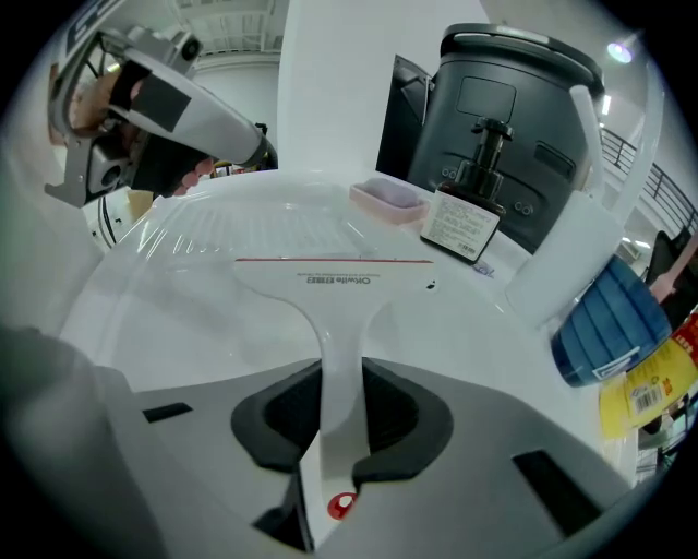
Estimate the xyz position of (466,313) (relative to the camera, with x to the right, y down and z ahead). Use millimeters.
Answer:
(119, 37, 142)

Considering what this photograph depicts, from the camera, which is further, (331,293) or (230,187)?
(230,187)

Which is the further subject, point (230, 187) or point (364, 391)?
point (230, 187)

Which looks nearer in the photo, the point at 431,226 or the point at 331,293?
the point at 331,293

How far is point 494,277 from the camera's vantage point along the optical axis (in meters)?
0.138

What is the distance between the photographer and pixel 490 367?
118 millimetres

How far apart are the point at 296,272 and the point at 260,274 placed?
0.085ft

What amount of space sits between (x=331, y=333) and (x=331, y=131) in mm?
420

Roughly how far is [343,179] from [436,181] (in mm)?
325

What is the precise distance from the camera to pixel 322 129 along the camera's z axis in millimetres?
291

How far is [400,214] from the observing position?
0.647ft

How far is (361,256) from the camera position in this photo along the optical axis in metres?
0.244

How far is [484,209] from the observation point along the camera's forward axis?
11.3 centimetres

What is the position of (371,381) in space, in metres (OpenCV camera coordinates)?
(0.013, 0.058, 0.082)

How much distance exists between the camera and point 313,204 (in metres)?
0.317

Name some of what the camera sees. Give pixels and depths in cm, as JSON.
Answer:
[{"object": "squeegee", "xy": [327, 289], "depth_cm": 9.9}]

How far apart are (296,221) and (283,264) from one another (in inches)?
7.91

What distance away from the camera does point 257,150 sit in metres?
0.072
